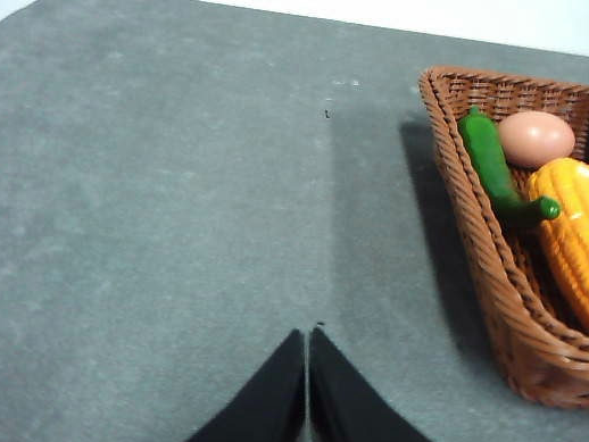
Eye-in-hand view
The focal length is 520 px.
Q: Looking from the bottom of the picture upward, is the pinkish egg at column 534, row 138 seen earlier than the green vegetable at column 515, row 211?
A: No.
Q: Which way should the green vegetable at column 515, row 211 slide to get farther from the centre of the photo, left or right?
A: Right.
